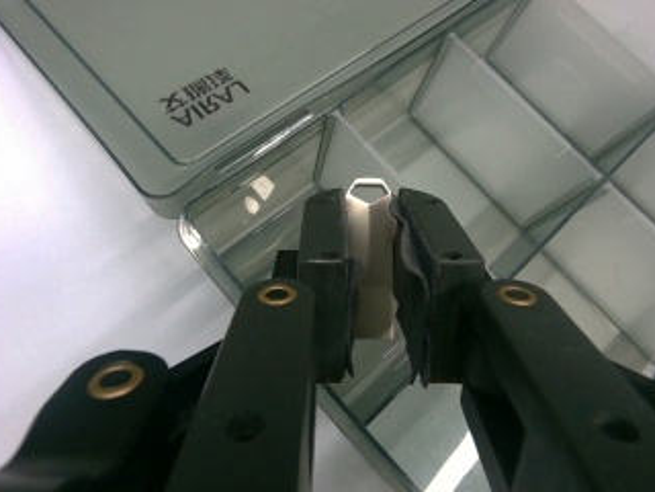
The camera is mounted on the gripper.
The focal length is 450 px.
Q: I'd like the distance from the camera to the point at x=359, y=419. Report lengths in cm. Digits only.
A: 9.3
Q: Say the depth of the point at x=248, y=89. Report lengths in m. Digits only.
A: 0.149
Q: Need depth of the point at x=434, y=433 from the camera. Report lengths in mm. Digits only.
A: 134
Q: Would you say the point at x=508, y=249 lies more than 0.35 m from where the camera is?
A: No
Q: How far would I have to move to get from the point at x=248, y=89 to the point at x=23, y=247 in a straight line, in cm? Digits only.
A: 8.6
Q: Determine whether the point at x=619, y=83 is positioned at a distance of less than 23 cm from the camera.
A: Yes
